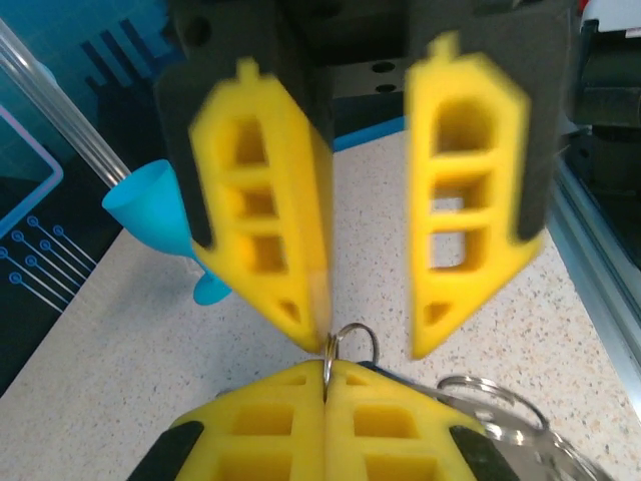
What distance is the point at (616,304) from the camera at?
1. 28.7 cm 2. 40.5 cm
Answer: 1. 28.7 cm
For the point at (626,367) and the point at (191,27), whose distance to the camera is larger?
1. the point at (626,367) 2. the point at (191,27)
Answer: 1. the point at (626,367)
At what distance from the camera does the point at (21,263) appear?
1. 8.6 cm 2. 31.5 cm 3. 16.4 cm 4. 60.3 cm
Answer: 4. 60.3 cm
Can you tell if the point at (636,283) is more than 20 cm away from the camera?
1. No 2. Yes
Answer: 2. Yes
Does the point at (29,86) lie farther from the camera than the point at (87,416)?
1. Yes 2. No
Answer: 1. Yes
